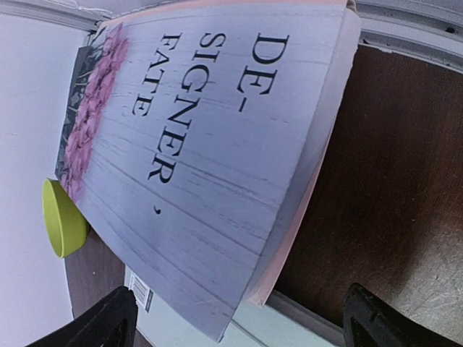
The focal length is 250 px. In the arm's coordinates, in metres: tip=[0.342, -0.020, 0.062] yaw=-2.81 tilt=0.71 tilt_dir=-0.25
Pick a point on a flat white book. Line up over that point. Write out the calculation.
Flat white book: pixel (209, 144)
Where the gripper would land: (239, 303)
Offset right in the image ≈ -0.015 m
Offset up in the image ≈ 0.066 m
Image right, in the arm's axes = (cos(yaw), sin(yaw)) = (cos(-2.81), sin(-2.81)) = (-0.946, -0.326)
Image up, in the arm's axes = (-sin(yaw), cos(yaw)) = (0.326, -0.946)
Move = offset right × image right + offset up × image up = -0.015 × (-0.946, -0.326) + 0.066 × (0.326, -0.946) = (0.036, -0.058) m
Goal = tip + move = (0.342, -0.020) + (0.036, -0.058) = (0.378, -0.078) m
Length of the move = √(0.036² + (-0.058)²) = 0.068 m
Lined up to begin with (within 0.02 m)? 0.068 ≥ 0.02, so no
